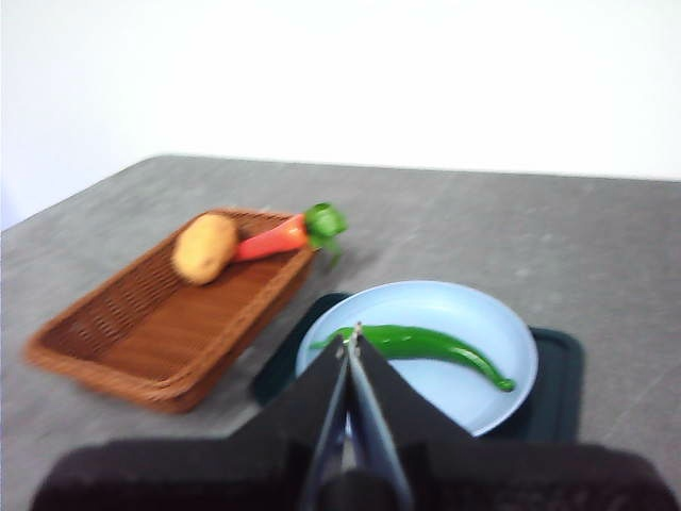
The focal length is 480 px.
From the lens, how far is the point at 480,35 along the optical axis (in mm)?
670

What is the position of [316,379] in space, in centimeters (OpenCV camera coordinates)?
(-0.7, 2.6, 10.0)

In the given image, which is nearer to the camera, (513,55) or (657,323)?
(657,323)

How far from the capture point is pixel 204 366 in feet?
1.27

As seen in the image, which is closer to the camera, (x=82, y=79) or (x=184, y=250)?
(x=184, y=250)

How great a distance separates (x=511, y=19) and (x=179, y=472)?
72.0cm

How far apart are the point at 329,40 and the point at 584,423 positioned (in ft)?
2.12

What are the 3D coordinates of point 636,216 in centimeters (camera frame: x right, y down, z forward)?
(35.8, -4.7, 60.1)

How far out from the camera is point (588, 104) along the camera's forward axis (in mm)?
661

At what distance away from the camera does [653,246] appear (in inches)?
21.51

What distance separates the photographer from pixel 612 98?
646 millimetres

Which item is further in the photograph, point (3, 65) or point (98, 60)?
point (3, 65)

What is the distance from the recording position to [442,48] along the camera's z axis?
0.70 metres

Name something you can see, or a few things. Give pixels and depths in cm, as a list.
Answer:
- pepper (426,345): 42.1 cm
- light-blue plate (468,303): 46.5 cm
- wicker basket (139,352): 48.4 cm
- black board (553,373): 40.9 cm

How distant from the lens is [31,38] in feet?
3.29

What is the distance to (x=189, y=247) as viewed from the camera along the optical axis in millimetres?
543

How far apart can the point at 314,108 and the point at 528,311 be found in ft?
1.75

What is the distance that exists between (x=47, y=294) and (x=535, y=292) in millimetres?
602
